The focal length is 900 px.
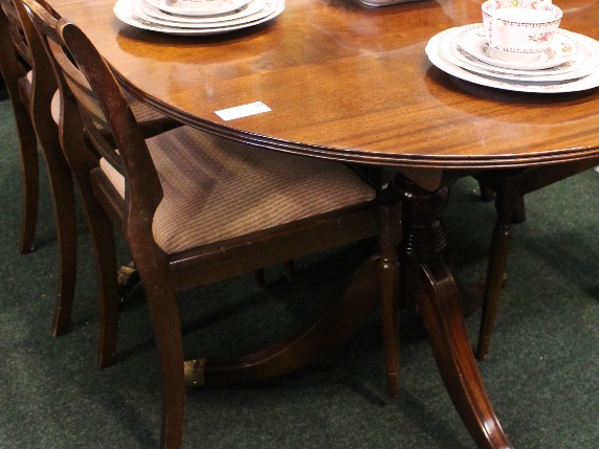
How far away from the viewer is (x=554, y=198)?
2.48m

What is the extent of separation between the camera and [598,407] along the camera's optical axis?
5.75 ft

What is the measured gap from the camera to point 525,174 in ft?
5.64

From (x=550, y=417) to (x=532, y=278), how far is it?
480 millimetres

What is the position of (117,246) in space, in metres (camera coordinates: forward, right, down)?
(2.31, -0.46, 0.05)

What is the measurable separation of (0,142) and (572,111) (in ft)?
6.59

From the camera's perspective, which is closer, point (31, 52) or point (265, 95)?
point (265, 95)

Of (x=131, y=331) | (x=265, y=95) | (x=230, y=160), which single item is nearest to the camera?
(x=265, y=95)

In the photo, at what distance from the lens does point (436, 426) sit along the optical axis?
1.72m

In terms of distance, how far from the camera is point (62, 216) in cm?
190

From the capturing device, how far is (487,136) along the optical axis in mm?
1174

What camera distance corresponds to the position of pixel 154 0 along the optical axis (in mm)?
1534

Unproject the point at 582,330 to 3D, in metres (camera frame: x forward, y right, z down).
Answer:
(1.96, 0.63, 0.24)

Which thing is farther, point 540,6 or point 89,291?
point 89,291

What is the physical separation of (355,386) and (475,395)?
29cm

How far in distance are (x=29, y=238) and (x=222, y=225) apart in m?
0.95

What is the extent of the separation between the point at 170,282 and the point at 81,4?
0.56 metres

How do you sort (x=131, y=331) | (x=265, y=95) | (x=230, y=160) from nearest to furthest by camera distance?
(x=265, y=95) → (x=230, y=160) → (x=131, y=331)

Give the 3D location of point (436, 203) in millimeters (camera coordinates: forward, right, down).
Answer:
(1601, 246, -38)

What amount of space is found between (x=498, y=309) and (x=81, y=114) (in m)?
1.05

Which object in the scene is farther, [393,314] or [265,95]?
[393,314]

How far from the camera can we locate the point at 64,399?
5.97ft

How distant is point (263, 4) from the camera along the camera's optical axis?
5.10 ft
